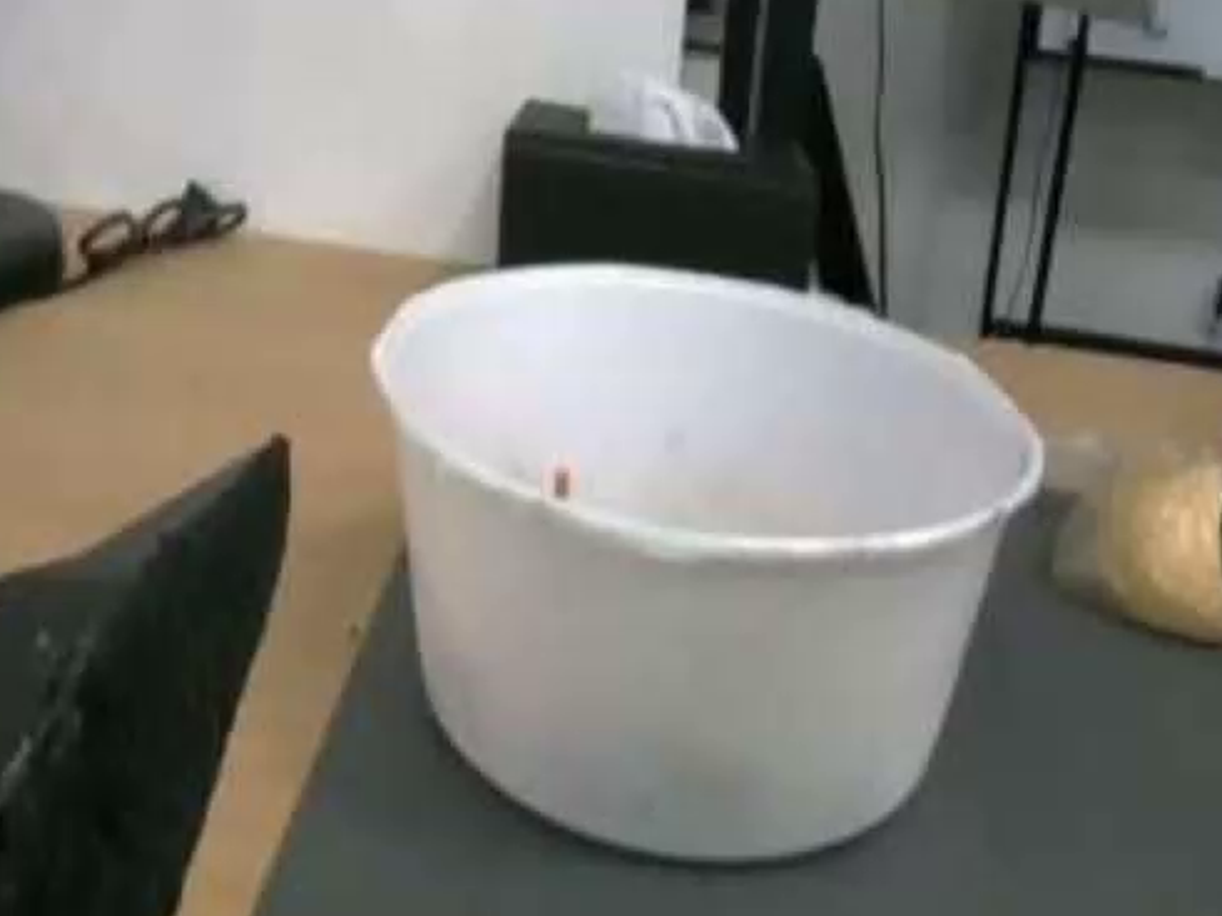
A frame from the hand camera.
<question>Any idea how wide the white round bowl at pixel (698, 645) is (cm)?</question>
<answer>18.2cm</answer>
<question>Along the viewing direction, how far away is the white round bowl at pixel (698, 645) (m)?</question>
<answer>0.344m</answer>
